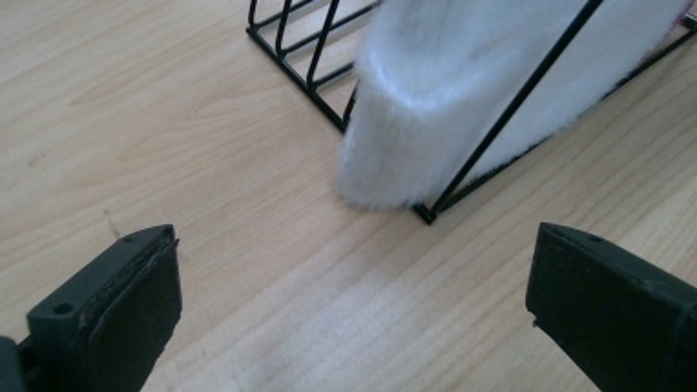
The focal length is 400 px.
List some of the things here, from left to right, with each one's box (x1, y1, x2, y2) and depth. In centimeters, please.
black wire basket: [246, 0, 697, 224]; 23.2 cm
white plush fabric: [339, 0, 692, 208]; 13.0 cm

